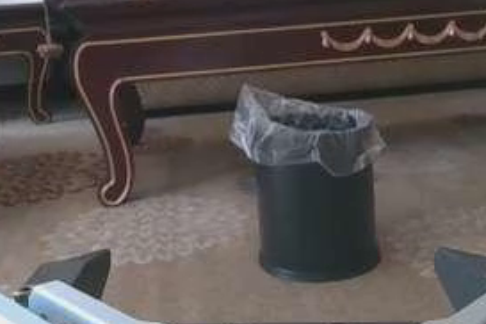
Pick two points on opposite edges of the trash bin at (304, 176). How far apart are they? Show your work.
Actual size ~ 33.6 cm
Endpoints: (300, 280), (308, 104)
Apparent size = sqrt((308 - 300)**2 + (280 - 104)**2) = 176 px
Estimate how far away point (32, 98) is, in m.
2.964
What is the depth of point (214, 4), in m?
1.672
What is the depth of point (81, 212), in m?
1.713
